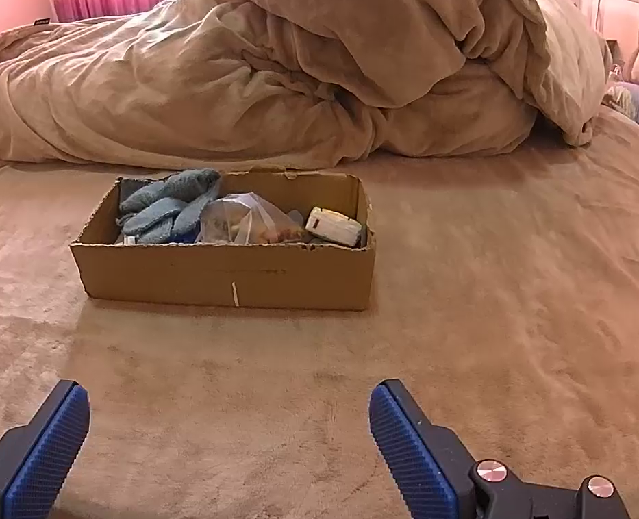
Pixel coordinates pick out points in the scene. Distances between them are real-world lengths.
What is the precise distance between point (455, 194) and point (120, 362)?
1.417 ft

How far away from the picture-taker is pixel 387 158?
0.595 metres

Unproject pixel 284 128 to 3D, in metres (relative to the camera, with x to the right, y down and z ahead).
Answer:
(-0.043, -0.177, 0.550)

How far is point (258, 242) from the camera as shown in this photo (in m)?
0.336

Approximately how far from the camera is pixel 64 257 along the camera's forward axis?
40.0cm

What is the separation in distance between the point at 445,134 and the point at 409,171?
9.3cm

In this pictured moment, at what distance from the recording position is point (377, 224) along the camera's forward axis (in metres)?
0.459

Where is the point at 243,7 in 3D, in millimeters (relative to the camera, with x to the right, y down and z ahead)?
(-94, -373, 536)

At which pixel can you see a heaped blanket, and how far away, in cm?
(305, 61), 51.1 cm

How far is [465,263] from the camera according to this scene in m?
0.407

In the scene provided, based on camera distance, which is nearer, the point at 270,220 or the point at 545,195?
the point at 270,220

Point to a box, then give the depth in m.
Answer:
(229,273), 0.325 m

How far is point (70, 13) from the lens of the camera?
2.291m

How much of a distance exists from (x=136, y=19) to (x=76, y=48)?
0.534ft

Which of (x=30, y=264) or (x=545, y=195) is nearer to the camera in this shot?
(x=30, y=264)

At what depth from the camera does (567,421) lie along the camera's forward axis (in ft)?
0.883

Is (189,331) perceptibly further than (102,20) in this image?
No

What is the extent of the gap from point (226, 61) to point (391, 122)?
23.9cm

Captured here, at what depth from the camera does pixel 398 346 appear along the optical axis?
326 mm
